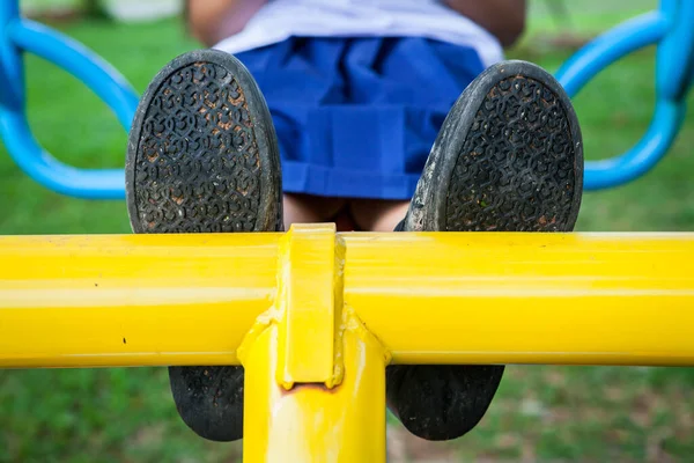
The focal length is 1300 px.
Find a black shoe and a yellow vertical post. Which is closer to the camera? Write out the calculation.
Black shoe: pixel (202, 192), depth ≈ 73.8 cm
Yellow vertical post: pixel (314, 364), depth ≈ 62.8 cm
Compare the depths: 62.8 < 73.8
Closer to the camera: yellow vertical post
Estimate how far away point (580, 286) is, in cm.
65.3
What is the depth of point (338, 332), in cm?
64.1
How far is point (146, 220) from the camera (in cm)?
74.8
